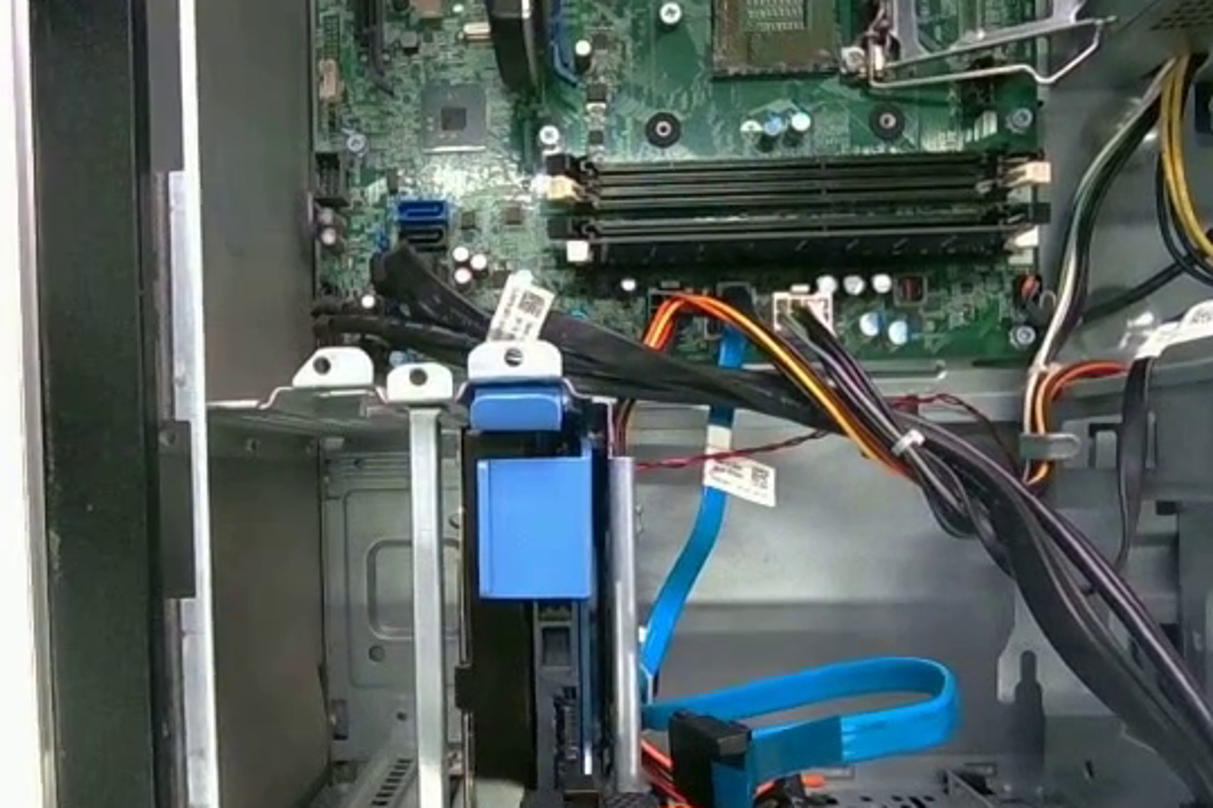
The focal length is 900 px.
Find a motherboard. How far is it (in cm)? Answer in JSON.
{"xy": [624, 118], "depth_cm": 30.4}
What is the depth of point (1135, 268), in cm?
30.4
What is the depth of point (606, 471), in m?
0.178
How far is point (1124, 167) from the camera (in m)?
0.301
